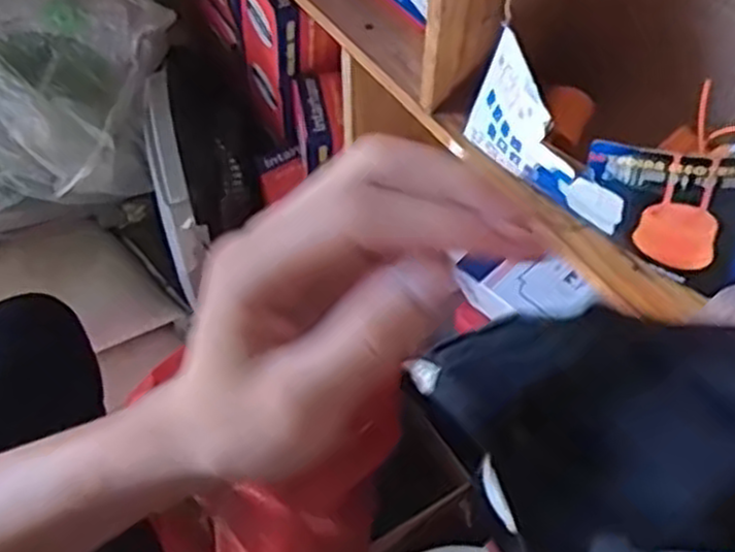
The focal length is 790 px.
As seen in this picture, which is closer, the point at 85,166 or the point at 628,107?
the point at 628,107

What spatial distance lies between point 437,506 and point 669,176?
0.617 meters

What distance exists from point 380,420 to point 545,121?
514 millimetres

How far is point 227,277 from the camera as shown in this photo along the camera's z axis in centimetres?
24.4

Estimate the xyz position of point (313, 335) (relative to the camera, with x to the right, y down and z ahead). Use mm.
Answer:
(-17, 18, 247)

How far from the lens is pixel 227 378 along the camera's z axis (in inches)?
9.98

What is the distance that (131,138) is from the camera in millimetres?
1139

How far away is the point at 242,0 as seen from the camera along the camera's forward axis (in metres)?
1.028

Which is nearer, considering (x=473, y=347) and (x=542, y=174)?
(x=473, y=347)

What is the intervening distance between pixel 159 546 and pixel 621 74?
0.689 metres

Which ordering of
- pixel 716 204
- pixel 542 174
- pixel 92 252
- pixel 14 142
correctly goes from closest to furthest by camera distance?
pixel 716 204 < pixel 542 174 < pixel 14 142 < pixel 92 252

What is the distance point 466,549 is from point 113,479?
0.685m

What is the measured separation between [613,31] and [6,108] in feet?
2.591

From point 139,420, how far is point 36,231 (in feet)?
3.370

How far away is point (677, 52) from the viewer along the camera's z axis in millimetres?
636

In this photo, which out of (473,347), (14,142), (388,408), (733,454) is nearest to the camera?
(733,454)

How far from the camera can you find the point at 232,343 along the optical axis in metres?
0.248

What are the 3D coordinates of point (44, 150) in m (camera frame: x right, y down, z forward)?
(-0.456, -0.178, 1.083)

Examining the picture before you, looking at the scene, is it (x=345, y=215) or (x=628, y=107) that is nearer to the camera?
(x=345, y=215)

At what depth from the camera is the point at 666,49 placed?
0.640 m

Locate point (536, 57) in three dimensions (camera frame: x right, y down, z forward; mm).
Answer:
(141, -184, 673)

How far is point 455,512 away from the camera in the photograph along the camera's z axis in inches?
39.29

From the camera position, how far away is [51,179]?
1.104 metres
